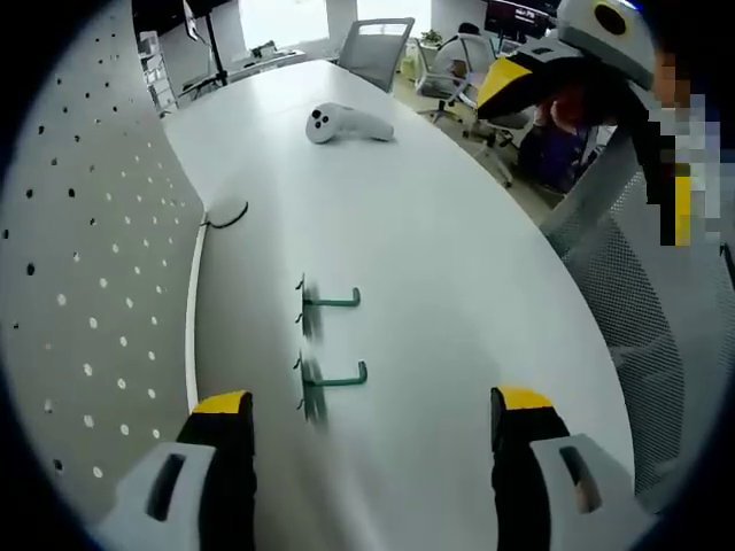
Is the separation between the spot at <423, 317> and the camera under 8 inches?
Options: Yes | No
Yes
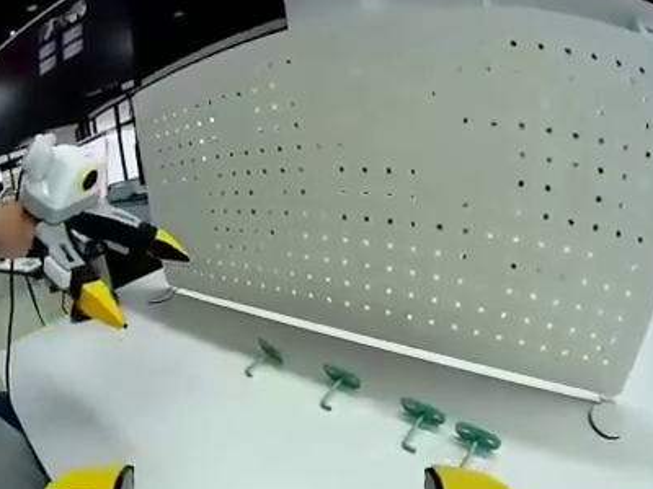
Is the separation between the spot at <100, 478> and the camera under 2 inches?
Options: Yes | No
No
